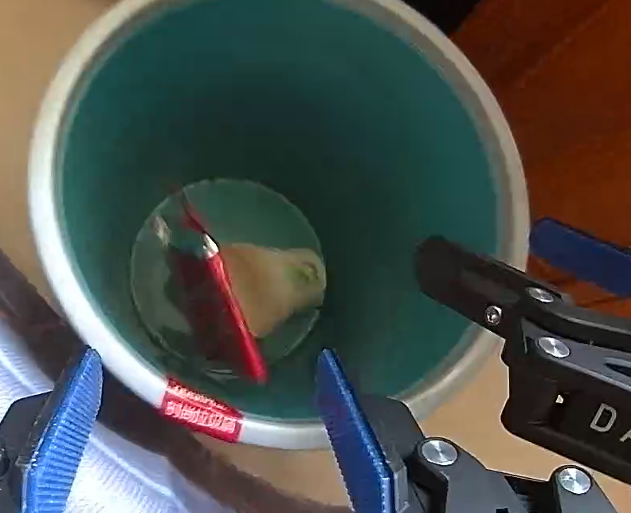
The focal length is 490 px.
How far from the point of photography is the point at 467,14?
366mm

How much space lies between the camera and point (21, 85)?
0.572 metres

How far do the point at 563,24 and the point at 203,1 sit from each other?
27.5cm

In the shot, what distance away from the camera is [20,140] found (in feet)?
1.837

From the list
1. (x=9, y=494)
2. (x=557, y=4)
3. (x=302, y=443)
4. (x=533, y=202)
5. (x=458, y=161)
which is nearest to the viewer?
(x=9, y=494)

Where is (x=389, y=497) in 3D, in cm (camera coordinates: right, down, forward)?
(1.4, 4.0, 7.5)

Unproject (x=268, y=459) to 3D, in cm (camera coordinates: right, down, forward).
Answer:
(-5.0, 25.3, 57.6)

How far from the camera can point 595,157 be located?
404 millimetres

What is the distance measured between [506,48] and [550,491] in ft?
1.260

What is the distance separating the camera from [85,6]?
0.619 m

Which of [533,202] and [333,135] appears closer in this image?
[333,135]

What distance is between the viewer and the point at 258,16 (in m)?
0.244

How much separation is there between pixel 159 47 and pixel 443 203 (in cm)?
18.4

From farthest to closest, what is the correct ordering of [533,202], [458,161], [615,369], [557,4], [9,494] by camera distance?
[533,202] > [557,4] > [458,161] > [615,369] > [9,494]

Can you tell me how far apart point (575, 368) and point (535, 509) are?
2.9cm

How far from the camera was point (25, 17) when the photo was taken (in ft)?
1.933

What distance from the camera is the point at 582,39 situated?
1.039 feet

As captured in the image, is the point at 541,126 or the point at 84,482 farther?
the point at 541,126

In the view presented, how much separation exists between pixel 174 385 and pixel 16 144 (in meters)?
0.559

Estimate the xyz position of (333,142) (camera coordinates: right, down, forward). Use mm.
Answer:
(15, -82, 351)

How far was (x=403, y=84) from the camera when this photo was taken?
275mm

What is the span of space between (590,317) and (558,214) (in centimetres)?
45.5

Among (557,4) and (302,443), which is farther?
(557,4)
